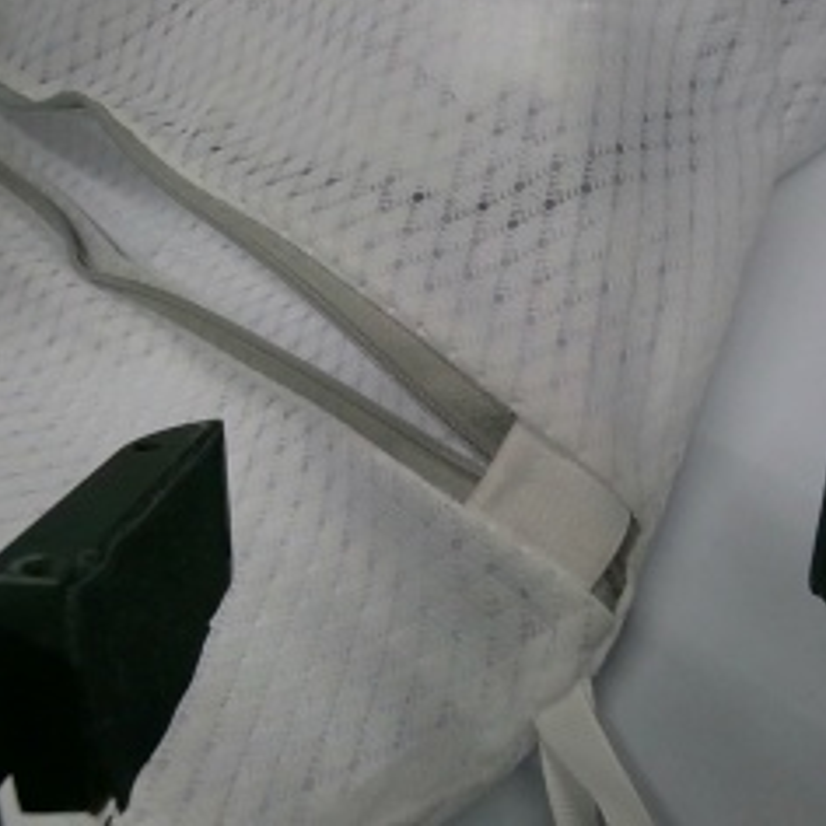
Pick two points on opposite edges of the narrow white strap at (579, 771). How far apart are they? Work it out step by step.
Actual size: about 1.1 cm
Edge pixels: (548, 786), (615, 755)
Apparent size = sqrt((615 - 548)^2 + (786 - 755)^2) = 74 px
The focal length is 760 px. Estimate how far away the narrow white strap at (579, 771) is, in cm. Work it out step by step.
Depth = focal length * actual size / apparent size = 760 * 1.1 / 74 = 11.3 cm
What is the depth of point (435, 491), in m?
0.132
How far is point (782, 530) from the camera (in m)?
0.137
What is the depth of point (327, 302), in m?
0.165
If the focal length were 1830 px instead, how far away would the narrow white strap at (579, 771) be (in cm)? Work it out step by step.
Depth = focal length * actual size / apparent size = 1830 * 1.1 / 74 = 27.2 cm
